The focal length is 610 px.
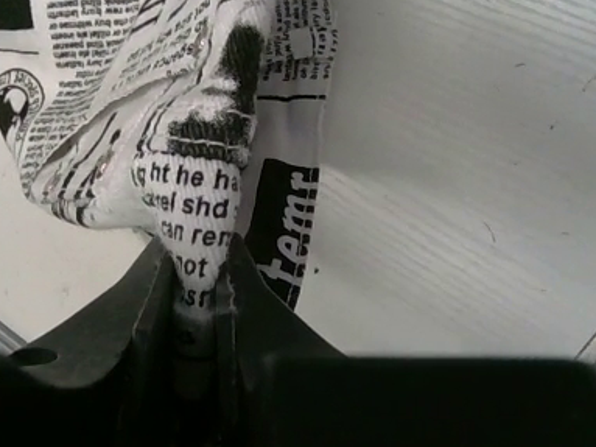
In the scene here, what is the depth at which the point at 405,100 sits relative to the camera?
0.816 feet

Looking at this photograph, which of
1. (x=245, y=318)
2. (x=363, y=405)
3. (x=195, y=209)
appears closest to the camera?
(x=363, y=405)

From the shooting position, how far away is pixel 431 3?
235mm

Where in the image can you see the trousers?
(133, 30)

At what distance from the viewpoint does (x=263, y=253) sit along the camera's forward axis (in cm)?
18.3

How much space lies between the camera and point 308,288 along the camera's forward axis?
28.6cm

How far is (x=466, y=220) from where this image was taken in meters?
0.255

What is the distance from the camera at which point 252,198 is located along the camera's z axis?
18.5 centimetres

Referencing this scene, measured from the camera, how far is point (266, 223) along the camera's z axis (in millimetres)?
185

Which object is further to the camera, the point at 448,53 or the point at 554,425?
the point at 448,53

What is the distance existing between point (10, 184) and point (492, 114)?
0.251m

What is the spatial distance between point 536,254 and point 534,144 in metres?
0.044

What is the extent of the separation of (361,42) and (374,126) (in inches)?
1.36

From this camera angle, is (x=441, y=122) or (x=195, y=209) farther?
(x=441, y=122)

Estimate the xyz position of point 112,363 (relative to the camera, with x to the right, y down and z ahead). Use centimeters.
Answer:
(-2.1, 1.6, 6.9)

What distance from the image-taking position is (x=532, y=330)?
0.854 ft

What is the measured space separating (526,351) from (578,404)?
0.803 feet

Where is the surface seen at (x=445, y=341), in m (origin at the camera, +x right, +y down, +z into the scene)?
(0.062, 0.050, 0.273)
